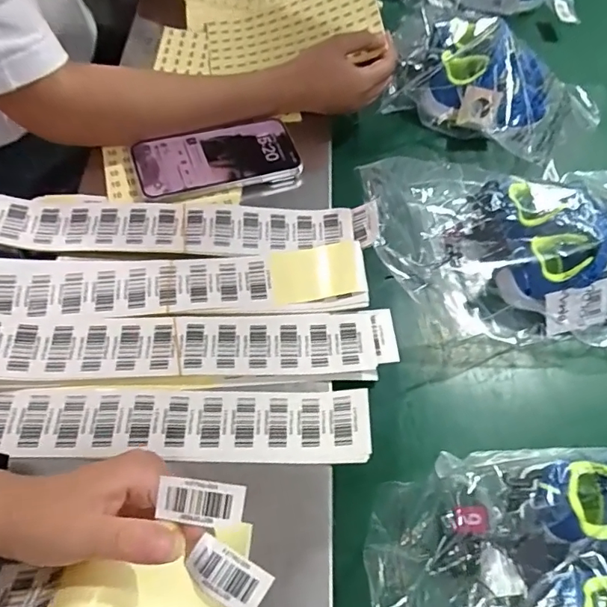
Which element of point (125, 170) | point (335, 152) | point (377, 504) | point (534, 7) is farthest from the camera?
point (534, 7)

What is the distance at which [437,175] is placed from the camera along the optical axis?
47.3 centimetres

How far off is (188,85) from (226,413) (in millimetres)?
320

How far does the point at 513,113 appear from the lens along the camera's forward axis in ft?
1.83

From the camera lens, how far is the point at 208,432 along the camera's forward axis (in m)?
0.38

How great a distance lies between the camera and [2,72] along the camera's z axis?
0.41 metres

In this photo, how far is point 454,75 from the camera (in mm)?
563

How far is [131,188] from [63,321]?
14.6 centimetres

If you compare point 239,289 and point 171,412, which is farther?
point 239,289

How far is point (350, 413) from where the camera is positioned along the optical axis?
38.8cm

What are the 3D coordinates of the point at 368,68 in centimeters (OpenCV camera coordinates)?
(6.9, -24.6, 50.4)

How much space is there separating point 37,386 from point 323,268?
0.24 metres

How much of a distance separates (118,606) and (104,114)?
401 millimetres

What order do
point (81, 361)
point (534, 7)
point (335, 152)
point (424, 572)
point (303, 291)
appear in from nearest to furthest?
point (424, 572), point (81, 361), point (303, 291), point (335, 152), point (534, 7)

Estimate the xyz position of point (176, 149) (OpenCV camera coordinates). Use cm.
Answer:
(-12.6, -15.4, 49.7)

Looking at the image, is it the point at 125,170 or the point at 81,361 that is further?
the point at 125,170

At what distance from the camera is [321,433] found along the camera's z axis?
385 mm

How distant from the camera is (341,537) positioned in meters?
0.38

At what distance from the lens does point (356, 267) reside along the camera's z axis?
438mm

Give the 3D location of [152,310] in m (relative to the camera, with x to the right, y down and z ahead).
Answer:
(-0.125, 0.006, 0.419)

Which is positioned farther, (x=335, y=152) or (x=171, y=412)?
(x=335, y=152)

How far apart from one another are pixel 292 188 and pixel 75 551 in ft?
1.20

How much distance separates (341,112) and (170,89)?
185mm
